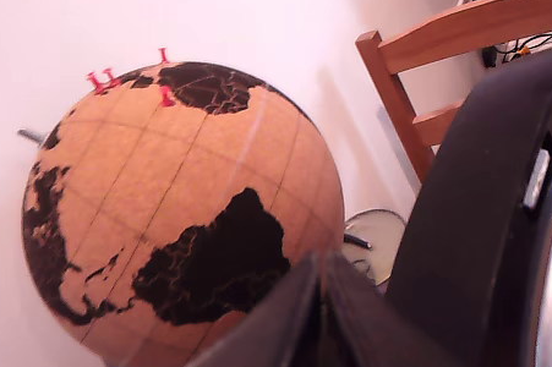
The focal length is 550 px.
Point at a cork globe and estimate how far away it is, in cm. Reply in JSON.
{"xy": [180, 201], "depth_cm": 33.7}
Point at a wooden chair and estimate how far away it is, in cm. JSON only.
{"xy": [491, 22], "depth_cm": 74.6}
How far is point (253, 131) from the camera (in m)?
0.376
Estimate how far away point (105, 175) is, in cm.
34.1
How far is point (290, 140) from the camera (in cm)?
39.5
